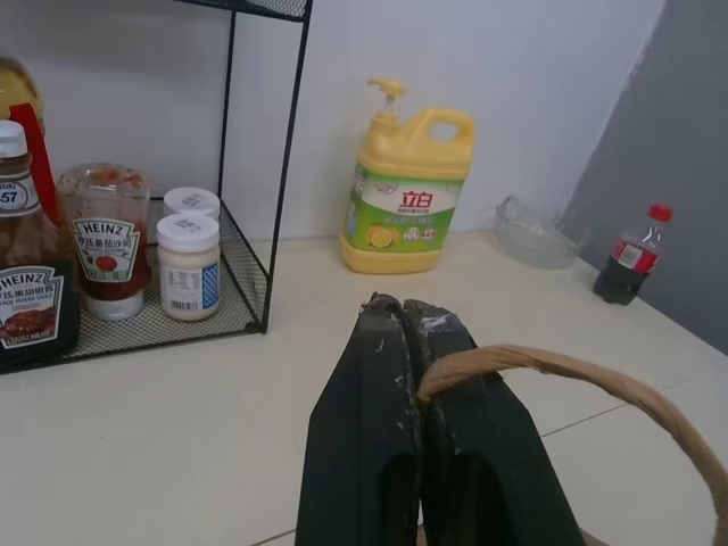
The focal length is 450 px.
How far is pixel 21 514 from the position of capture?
287 millimetres

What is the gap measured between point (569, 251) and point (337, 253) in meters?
0.396

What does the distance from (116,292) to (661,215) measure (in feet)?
2.264

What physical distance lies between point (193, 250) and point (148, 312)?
3.98 inches

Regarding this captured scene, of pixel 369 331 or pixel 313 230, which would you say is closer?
pixel 369 331

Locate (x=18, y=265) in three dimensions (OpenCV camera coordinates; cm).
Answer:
(-26.0, -0.6, 33.7)

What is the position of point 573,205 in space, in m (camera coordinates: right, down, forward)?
(0.424, -0.137, 0.898)

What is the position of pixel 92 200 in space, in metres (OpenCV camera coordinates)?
(-0.229, -0.062, 0.379)

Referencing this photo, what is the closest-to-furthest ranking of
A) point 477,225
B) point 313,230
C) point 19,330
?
1. point 19,330
2. point 313,230
3. point 477,225

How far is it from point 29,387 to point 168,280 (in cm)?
14.3

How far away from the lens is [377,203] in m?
0.553

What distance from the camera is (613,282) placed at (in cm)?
67.6

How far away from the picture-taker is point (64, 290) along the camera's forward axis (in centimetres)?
36.9

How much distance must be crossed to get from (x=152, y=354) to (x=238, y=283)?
14.3 cm

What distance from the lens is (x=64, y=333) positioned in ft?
1.257

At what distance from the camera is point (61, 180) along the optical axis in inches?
14.73

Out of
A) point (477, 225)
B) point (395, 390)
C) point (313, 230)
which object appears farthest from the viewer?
point (477, 225)

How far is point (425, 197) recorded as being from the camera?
0.564m

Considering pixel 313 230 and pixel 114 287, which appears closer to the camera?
pixel 114 287

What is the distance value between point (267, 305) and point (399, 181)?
8.54 inches

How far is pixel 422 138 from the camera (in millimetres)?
531

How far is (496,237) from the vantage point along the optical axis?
823 mm
